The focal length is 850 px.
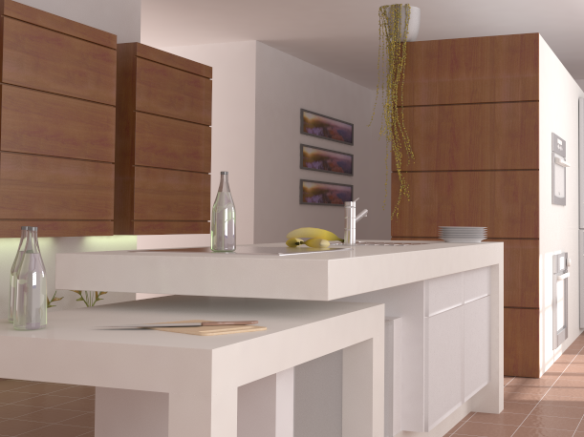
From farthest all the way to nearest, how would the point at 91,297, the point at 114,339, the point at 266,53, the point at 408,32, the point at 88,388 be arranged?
1. the point at 266,53
2. the point at 91,297
3. the point at 408,32
4. the point at 88,388
5. the point at 114,339

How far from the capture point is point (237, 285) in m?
2.18

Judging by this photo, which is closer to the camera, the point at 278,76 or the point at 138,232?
the point at 138,232

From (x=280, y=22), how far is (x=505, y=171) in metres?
2.71

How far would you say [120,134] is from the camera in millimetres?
5375

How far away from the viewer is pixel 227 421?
1.71m

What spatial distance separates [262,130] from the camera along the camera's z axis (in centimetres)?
765

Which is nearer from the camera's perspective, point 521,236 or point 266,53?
point 521,236

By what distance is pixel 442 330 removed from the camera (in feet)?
10.3

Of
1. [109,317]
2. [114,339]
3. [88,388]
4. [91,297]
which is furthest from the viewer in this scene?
[91,297]

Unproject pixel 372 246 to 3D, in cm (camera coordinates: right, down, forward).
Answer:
(30, 11, 317)

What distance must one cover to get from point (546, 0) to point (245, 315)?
4.54m

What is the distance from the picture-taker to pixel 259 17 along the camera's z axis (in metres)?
6.68

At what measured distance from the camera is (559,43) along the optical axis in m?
7.33

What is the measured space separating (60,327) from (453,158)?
11.2ft

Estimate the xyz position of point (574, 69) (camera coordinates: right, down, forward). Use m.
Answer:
(2.94, -1.55, 8.56)

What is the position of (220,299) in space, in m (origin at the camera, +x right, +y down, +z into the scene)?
(-0.22, 0.25, 2.71)

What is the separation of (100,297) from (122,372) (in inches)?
158

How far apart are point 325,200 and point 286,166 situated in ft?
3.23

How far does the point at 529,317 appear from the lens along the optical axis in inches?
189

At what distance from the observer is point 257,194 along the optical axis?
298 inches

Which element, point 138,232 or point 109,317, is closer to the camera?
point 109,317

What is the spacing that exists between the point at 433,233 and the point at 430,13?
2.16 metres
